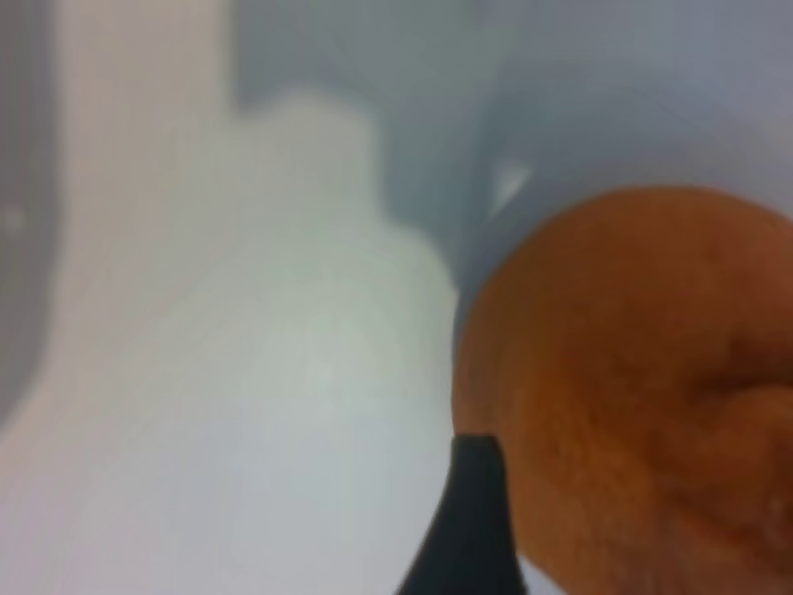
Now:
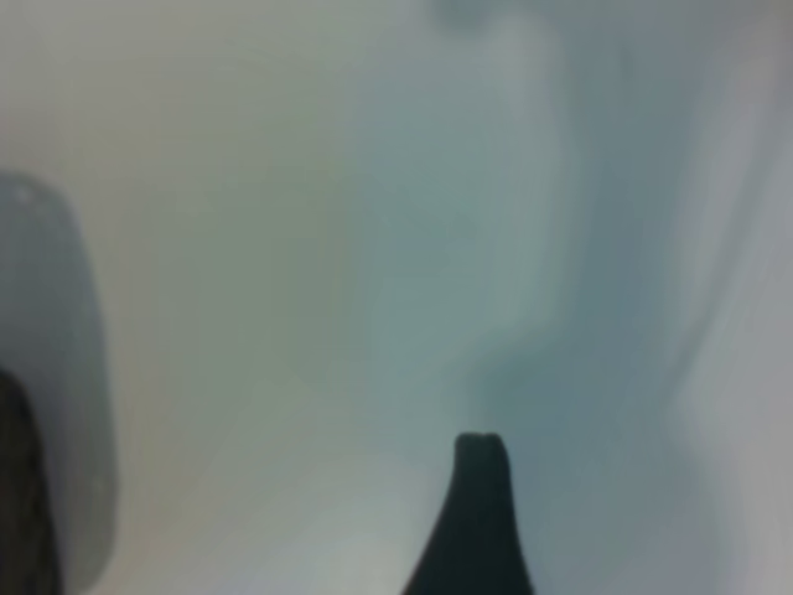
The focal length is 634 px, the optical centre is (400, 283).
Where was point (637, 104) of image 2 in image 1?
out of view
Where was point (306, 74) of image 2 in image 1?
out of view
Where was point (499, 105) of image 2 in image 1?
out of view
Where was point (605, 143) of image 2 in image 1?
out of view
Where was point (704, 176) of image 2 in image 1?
out of view
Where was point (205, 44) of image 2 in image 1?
out of view
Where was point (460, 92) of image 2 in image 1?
out of view
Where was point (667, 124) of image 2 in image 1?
out of view
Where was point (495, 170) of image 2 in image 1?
out of view
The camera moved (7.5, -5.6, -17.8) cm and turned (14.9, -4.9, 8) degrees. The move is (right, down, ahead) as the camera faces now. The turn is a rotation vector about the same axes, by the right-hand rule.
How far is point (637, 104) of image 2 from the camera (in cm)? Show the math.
Same point in image 1: out of view, so can't triangulate
Depth by eye: about 31.5 cm
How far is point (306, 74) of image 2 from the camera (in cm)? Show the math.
Same point in image 1: out of view, so can't triangulate
Depth by eye: about 32.1 cm
